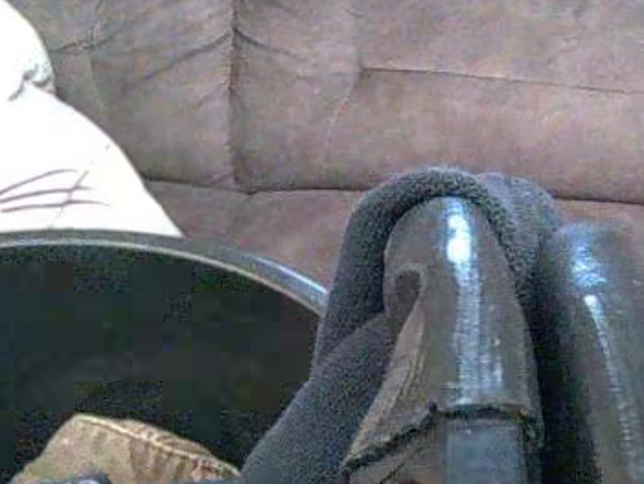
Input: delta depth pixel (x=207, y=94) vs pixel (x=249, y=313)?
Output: 59.3 centimetres behind.
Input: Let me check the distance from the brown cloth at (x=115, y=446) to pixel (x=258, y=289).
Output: Best guess: 11.1 centimetres.
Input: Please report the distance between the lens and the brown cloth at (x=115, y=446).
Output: About 33.8 centimetres from the camera.
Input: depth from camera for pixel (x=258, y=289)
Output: I'd estimate 28.7 centimetres.
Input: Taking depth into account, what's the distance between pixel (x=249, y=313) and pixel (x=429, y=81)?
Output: Roughly 56.8 centimetres in a straight line.
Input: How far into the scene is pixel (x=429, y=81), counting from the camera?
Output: The camera is 81.0 centimetres from pixel (x=429, y=81).
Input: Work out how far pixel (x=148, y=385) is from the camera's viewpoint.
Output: 34.1 centimetres, roughly.
